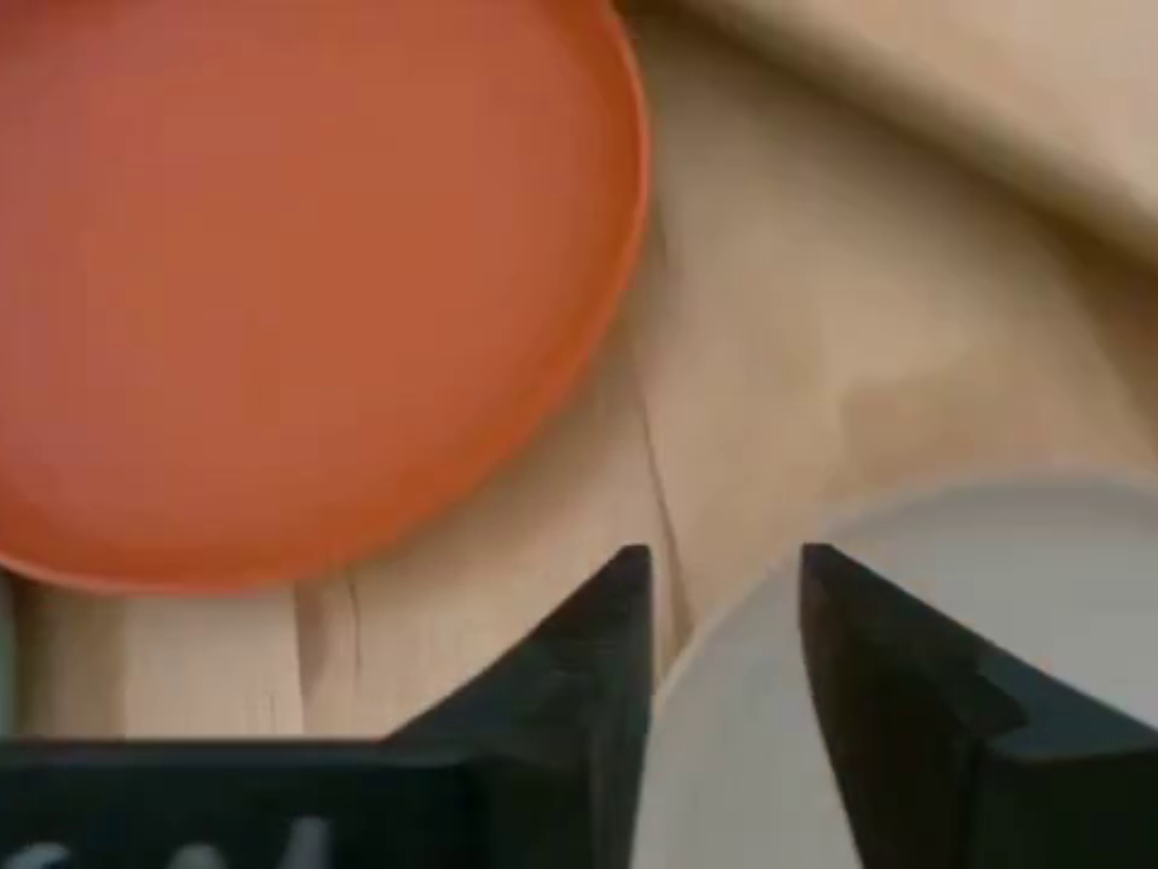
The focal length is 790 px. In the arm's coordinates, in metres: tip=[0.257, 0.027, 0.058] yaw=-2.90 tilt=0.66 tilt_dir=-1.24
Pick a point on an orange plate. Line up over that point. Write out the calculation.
Orange plate: at (256, 266)
Spot straight below the gripper: (729, 616)
Offset right in the image: about -0.125 m
Offset up in the image: about 0.091 m
Image right, in the arm's axes = (cos(yaw), sin(yaw)) = (cos(-2.90), sin(-2.90)) = (-0.971, -0.239)
Image up, in the arm's axes = (-sin(yaw), cos(yaw)) = (0.239, -0.971)
Move = offset right * image right + offset up * image up = -0.125 * (-0.971, -0.239) + 0.091 * (0.239, -0.971) = (0.143, -0.058) m
Target = tip + move = (0.257, 0.027) + (0.143, -0.058) = (0.400, -0.031) m
Length of the move = sqrt(0.143^2 + (-0.058)^2) = 0.154 m
Lined up to begin with (within 0.02 m)? 0.154 >= 0.02, so no
